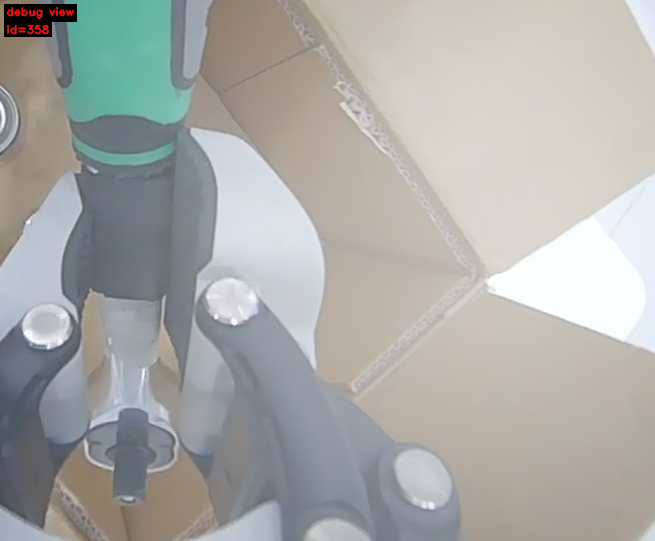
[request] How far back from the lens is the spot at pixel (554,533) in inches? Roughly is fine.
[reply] It's roughly 9 inches from the lens.
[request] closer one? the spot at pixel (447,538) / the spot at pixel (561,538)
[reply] Pretty sure it's the spot at pixel (447,538).
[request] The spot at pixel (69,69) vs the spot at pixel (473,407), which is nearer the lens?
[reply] The spot at pixel (69,69), I think.
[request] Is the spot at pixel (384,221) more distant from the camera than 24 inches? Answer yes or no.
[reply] no
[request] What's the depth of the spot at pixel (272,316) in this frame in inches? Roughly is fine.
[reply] Approximately 3 inches.
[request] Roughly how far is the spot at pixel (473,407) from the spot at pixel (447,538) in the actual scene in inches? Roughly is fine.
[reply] Just about 8 inches.
